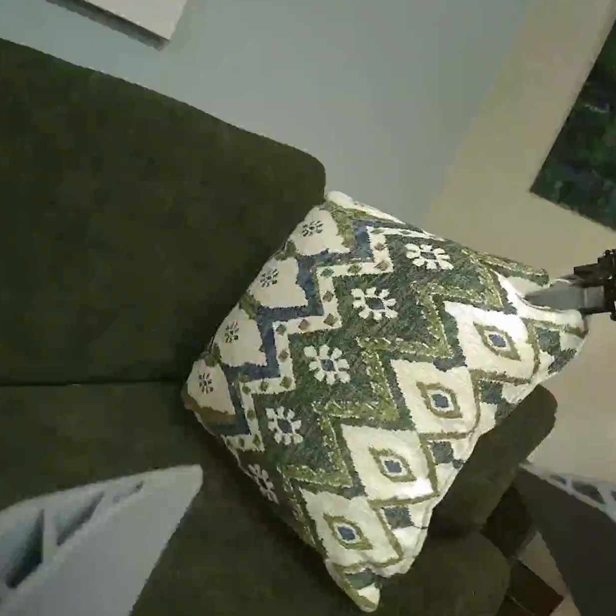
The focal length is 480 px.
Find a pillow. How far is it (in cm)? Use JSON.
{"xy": [379, 345], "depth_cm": 53.6}
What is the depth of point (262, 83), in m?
1.13
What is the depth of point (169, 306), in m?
0.73
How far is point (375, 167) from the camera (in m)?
1.57
